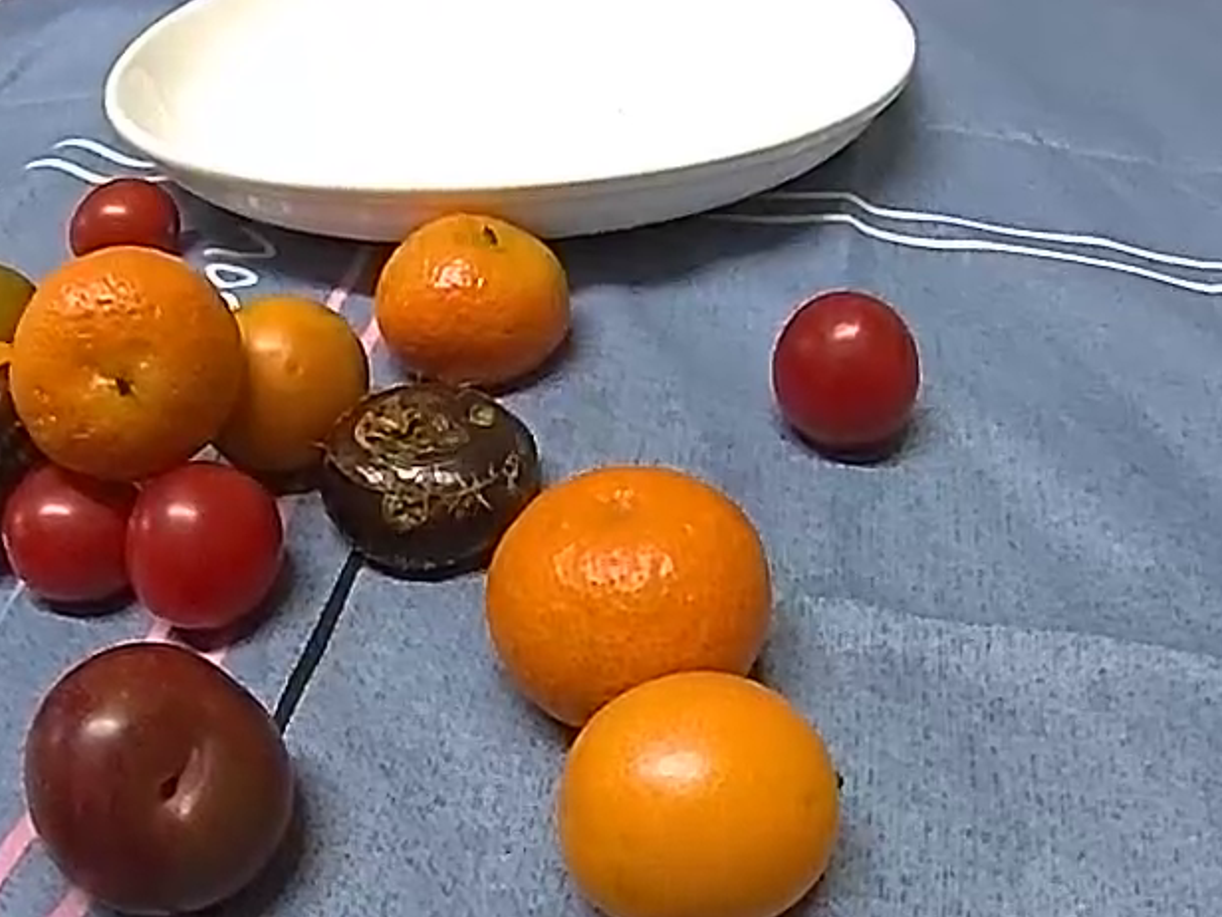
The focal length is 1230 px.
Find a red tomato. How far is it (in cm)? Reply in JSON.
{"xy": [201, 528], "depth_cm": 21.4}
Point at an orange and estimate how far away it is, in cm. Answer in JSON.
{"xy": [631, 574], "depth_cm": 18.2}
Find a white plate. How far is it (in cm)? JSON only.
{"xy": [554, 72], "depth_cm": 39.5}
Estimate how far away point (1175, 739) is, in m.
0.189
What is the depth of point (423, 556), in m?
0.228
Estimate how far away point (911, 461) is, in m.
0.246
